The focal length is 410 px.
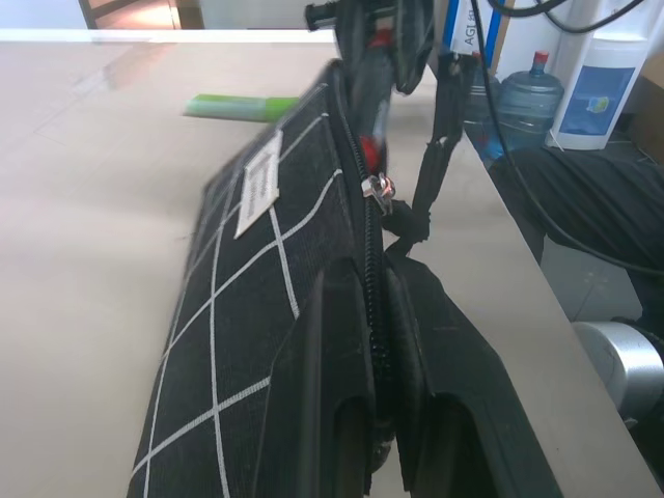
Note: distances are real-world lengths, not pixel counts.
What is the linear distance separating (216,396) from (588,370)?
16.6cm

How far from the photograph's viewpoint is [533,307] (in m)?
0.218

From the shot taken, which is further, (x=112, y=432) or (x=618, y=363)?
(x=618, y=363)

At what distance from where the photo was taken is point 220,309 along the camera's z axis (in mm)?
151

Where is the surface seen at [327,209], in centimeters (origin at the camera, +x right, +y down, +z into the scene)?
(-0.1, -1.3, 12.6)

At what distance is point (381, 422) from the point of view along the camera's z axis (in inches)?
2.66

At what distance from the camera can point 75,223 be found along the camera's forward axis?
28.6 centimetres

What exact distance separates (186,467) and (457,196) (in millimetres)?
250

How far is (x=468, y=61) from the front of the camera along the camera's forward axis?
175 mm

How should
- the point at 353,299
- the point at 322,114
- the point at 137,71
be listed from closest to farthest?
the point at 353,299 → the point at 322,114 → the point at 137,71

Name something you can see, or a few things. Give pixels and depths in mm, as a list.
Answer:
- highlighter (240, 104): 423 mm

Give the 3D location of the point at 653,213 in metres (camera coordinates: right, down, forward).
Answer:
(0.474, -0.055, 0.594)

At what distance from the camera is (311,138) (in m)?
0.161

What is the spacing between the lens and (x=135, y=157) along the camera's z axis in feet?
1.186

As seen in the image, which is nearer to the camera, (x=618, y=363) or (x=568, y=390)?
(x=568, y=390)

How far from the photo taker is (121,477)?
0.509ft

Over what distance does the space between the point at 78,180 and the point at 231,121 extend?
0.498 ft

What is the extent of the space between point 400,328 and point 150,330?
17.9cm
